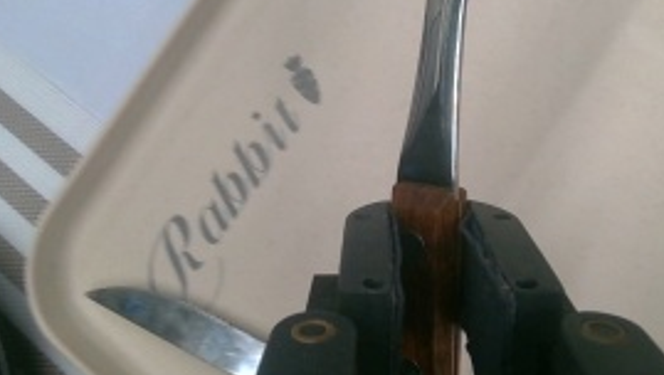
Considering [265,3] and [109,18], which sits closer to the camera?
[265,3]

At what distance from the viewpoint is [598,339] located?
6.6 cm

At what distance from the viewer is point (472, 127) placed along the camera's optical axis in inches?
7.04

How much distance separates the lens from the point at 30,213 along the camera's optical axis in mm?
221

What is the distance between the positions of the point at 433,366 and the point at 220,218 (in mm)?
121

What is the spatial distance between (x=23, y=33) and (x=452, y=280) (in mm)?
222

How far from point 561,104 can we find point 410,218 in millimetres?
103

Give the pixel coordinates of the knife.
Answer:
(178, 324)

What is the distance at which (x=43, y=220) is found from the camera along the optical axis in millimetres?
202

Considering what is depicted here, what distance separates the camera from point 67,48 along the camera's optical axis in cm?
23.0

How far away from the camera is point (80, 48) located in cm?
22.8

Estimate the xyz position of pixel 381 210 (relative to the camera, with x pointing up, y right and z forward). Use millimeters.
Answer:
(-5, 10, 103)

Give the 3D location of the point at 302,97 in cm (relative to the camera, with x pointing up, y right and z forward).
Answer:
(3.2, -1.0, 19.6)

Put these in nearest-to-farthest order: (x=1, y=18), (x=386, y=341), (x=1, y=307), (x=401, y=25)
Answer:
(x=386, y=341) < (x=401, y=25) < (x=1, y=307) < (x=1, y=18)

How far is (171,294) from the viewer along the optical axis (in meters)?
0.20

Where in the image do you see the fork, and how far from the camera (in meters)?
(438, 70), 0.100 meters

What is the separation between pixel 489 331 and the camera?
79mm

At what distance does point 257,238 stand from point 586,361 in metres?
0.14

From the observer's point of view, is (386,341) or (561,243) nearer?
(386,341)
